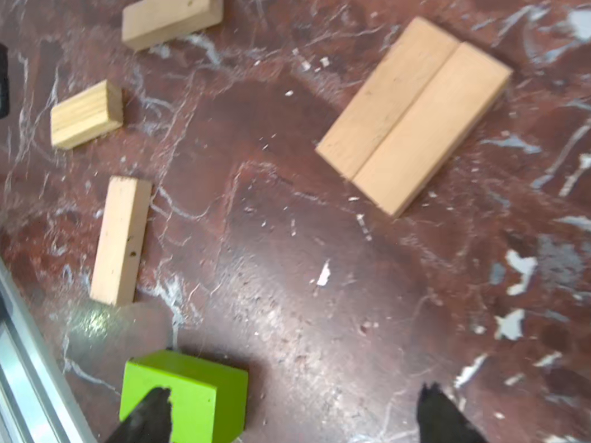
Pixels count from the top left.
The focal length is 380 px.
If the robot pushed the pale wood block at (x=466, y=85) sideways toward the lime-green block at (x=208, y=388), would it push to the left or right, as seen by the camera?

Left.

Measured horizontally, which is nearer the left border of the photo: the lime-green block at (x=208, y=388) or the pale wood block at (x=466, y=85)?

The lime-green block.

